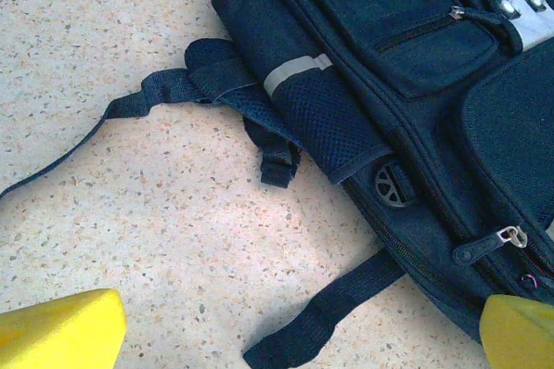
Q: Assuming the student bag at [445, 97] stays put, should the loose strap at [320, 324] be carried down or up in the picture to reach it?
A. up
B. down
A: A
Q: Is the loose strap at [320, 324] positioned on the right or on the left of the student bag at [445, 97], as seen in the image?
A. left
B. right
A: A
